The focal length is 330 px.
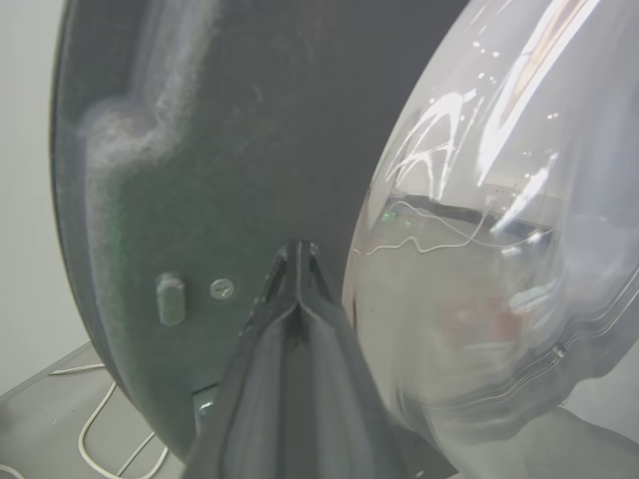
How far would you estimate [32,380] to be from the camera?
724 mm

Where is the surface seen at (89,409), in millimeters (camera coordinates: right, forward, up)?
(-493, 683, -366)

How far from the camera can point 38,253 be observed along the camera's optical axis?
60.5 centimetres

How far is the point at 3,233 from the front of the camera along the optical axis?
549 millimetres

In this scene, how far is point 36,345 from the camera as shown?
26.89 inches

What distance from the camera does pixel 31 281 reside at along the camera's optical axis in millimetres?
620

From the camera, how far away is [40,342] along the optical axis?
689 millimetres

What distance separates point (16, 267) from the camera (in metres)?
0.59

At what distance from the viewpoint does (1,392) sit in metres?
0.67

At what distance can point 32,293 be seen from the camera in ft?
2.07
